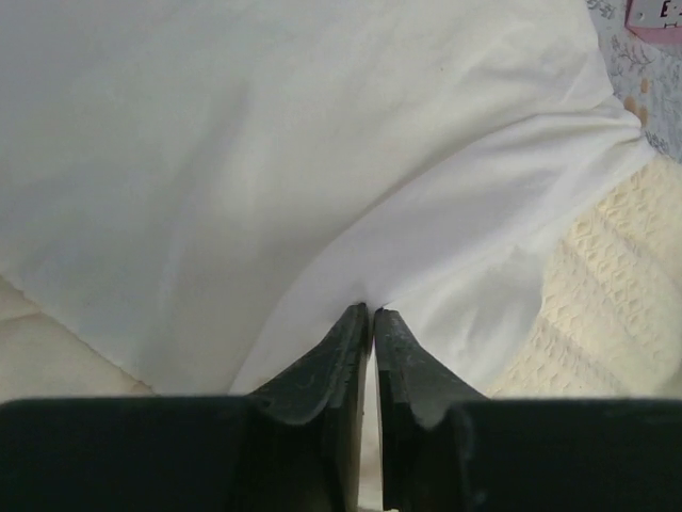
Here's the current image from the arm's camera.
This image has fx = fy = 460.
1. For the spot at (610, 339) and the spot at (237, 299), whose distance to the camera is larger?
Of the two, the spot at (610, 339) and the spot at (237, 299), the farther is the spot at (610, 339).
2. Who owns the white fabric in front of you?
I can't tell from the photo who owns it.
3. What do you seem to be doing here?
I seem to be handling a piece of white fabric, perhaps to fold or straighten it.
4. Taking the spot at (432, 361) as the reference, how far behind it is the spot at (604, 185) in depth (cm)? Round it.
The extra depth of the spot at (604, 185) over the spot at (432, 361) is 21 centimeters.
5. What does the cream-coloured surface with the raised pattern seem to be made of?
It seems to be made of quilted or textured fabric.
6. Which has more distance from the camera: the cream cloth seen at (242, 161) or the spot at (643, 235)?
Of the spot at (643, 235) and the cream cloth seen at (242, 161), the more remote from the camera is the spot at (643, 235).
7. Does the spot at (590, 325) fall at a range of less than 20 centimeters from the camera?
nope
